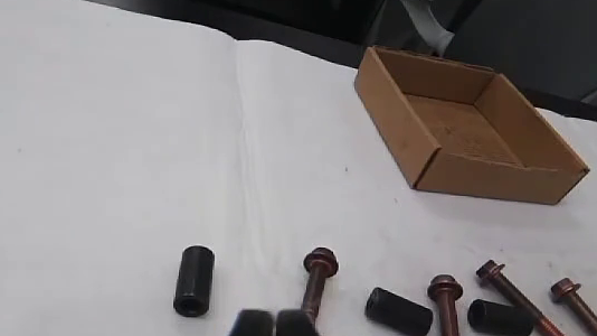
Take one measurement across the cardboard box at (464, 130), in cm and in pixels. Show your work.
Real size ≈ 17.0 cm
Opposite edges: (369, 112), (574, 151)
Size in the image = √((574 - 369)² + (151 - 112)²) = 209 px
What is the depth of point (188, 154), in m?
0.365
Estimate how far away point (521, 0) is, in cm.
111.0
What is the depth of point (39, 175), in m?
0.309
